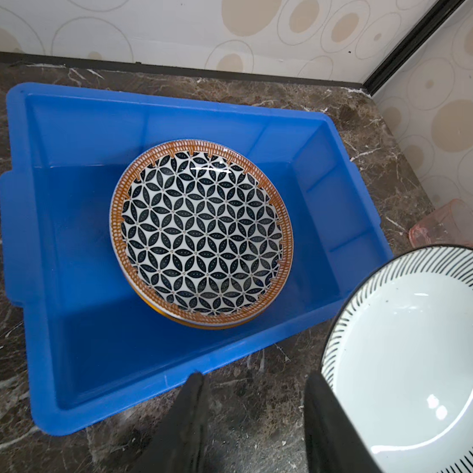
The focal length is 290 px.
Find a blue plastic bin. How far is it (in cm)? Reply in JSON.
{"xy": [109, 353], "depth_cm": 26.5}
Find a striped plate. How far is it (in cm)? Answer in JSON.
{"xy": [439, 387], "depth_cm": 24.3}
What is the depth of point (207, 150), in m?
0.351
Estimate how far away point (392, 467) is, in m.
0.227
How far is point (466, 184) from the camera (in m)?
0.649
